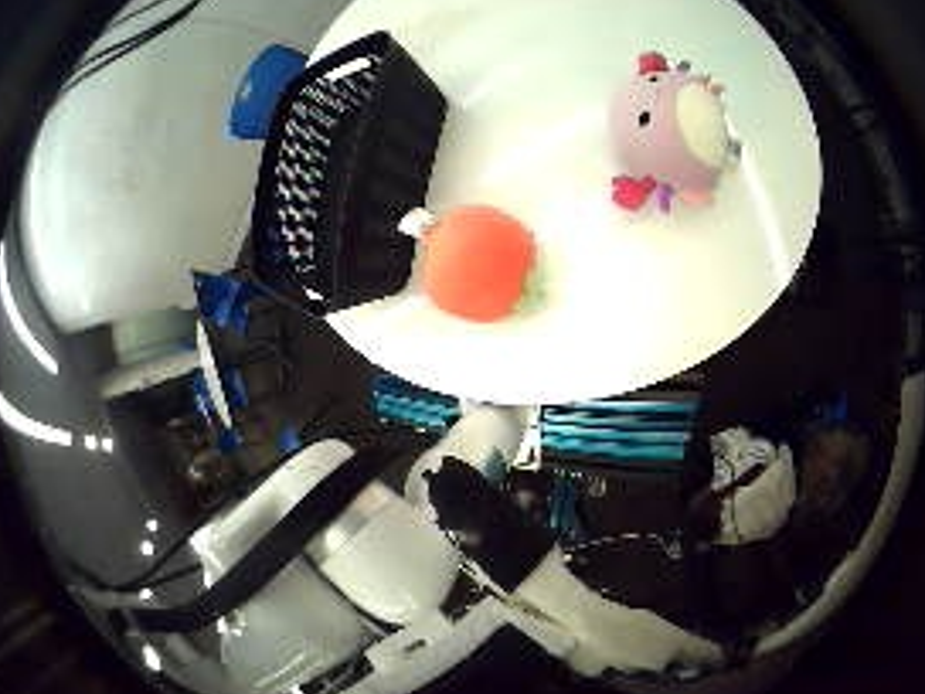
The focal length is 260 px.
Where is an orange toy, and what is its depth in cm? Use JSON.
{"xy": [477, 263], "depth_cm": 21.9}
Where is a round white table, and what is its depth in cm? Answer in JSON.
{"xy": [603, 338], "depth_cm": 26.4}
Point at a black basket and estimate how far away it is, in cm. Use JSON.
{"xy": [348, 185], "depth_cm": 21.7}
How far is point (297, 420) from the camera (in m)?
2.39
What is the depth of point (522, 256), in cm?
22.4
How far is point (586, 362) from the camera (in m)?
0.28
